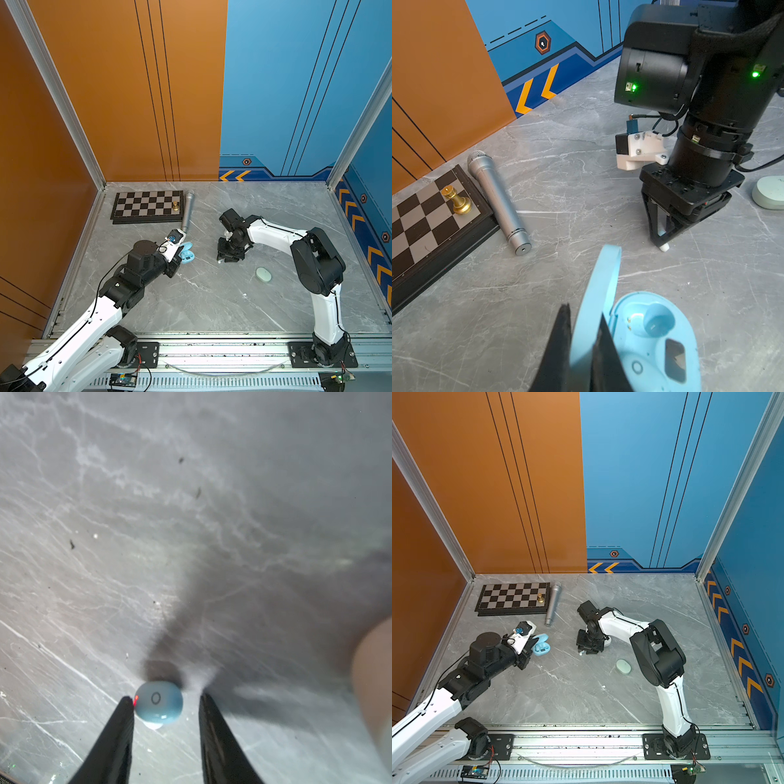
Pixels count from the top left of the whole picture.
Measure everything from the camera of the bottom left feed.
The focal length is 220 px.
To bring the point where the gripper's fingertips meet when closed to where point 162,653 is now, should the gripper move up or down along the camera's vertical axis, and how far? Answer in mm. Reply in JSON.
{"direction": "up", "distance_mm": 22}

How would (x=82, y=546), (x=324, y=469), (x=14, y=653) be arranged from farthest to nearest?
(x=14, y=653) > (x=82, y=546) > (x=324, y=469)

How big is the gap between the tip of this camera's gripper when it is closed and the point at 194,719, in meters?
0.020

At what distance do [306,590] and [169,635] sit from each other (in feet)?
0.161

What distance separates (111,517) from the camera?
0.230 feet

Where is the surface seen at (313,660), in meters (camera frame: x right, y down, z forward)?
(0.036, 0.021, 0.075)

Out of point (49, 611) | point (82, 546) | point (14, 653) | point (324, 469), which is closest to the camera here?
point (324, 469)

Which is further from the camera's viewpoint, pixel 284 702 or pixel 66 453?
pixel 284 702

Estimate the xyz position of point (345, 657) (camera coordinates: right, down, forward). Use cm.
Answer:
(4.3, 1.9, 7.2)

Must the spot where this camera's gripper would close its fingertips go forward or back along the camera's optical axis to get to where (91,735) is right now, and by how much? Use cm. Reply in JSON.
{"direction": "forward", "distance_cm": 5.2}

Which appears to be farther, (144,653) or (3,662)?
(3,662)

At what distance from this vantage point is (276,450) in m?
0.053

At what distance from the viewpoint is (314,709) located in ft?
0.275

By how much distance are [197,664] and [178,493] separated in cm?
6.1

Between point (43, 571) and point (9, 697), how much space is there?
0.145 m

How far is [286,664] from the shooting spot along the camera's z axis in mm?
78

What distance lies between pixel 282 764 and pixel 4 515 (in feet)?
0.506

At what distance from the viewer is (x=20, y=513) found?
0.259 feet

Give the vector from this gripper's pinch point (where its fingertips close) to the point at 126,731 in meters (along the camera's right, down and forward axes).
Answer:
(-0.011, 0.001, -0.016)

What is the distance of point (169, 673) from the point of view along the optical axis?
9.6 centimetres

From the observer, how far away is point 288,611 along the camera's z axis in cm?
7.0

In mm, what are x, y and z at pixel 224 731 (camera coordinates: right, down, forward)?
(9, 44, 75)

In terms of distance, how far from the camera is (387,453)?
50mm

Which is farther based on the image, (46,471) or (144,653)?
(144,653)

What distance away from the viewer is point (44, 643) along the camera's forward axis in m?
0.114

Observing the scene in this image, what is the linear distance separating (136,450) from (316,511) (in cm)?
4.9

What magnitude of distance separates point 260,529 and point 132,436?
0.139 ft
